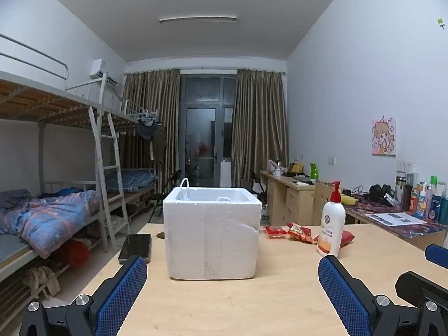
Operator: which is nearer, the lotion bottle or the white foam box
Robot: the white foam box
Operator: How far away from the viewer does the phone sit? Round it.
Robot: 49 cm
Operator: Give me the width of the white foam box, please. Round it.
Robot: 17 cm
